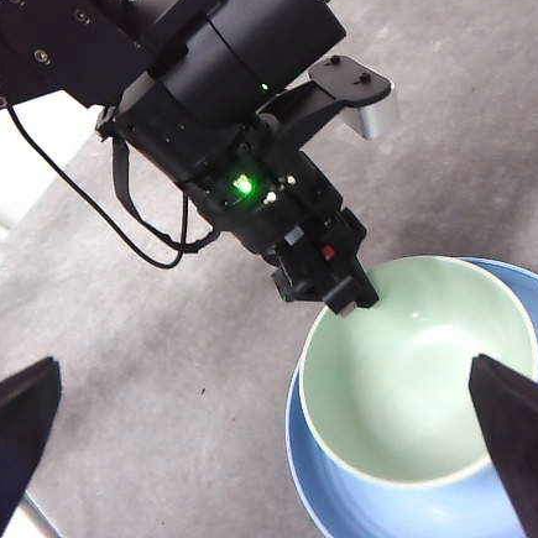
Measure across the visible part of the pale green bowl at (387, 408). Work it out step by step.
Actual size ≈ 13.3 cm
Edges: (353, 473), (475, 266)
Size in pixels = √((475 - 353)² + (473 - 266)²) = 240 px
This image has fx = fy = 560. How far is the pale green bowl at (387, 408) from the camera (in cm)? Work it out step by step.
Depth = focal length · actual size / size in pixels = 560 · 13.3 / 240 = 31.0 cm
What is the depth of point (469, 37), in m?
0.534
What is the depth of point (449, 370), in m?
0.336
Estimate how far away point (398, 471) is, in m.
0.306
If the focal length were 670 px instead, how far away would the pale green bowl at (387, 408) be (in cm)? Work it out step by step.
Depth = focal length · actual size / size in pixels = 670 · 13.3 / 240 = 37.1 cm
